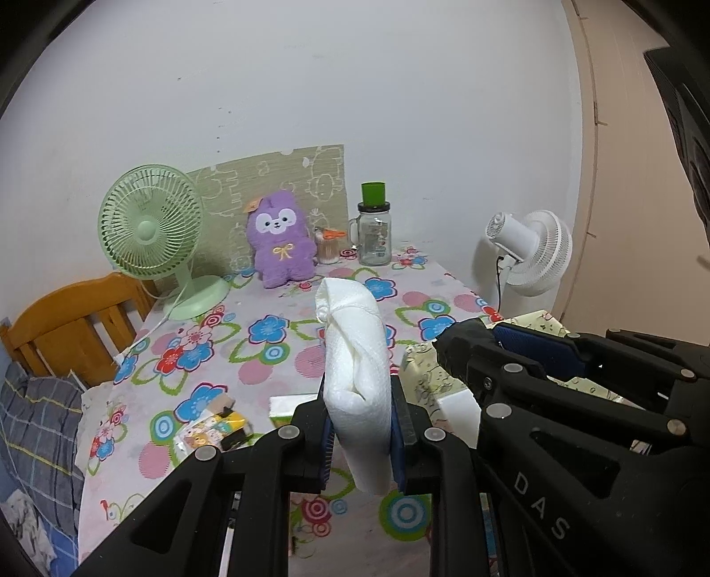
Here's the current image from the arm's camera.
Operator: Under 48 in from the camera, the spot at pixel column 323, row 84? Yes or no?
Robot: Yes.
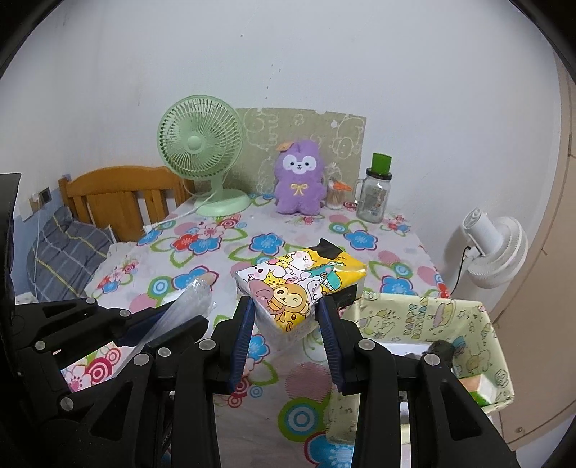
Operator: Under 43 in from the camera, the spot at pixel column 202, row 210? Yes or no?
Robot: Yes.
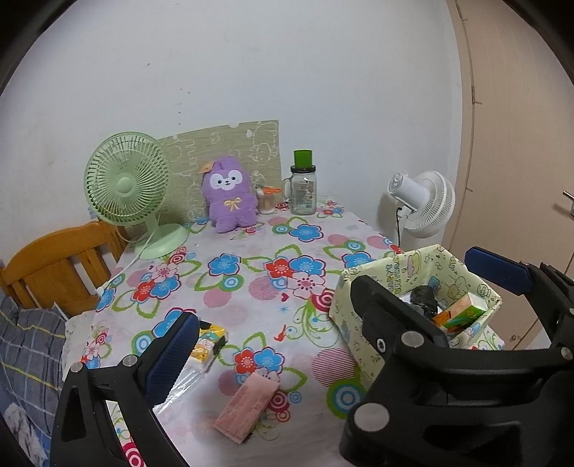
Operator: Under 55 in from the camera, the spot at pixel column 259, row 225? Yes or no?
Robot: Yes.
